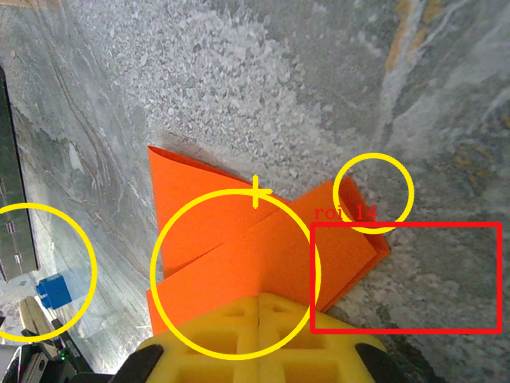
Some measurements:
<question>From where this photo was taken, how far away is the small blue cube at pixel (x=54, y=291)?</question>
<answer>About 34.1 cm</answer>
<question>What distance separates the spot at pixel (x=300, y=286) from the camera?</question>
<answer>About 7.8 cm</answer>
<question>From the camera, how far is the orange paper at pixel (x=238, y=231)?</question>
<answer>About 9.0 cm</answer>
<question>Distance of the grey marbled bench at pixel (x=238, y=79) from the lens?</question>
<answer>About 7.5 cm</answer>
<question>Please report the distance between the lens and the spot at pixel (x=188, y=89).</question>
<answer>About 9.1 cm</answer>
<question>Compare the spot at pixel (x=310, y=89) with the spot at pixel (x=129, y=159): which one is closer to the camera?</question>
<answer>The spot at pixel (x=310, y=89)</answer>
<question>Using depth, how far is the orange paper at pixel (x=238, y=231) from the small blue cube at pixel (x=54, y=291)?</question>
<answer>About 34.7 cm</answer>
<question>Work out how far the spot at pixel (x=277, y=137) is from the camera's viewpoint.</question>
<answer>About 7.2 cm</answer>
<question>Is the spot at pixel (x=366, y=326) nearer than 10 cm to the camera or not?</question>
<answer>Yep</answer>
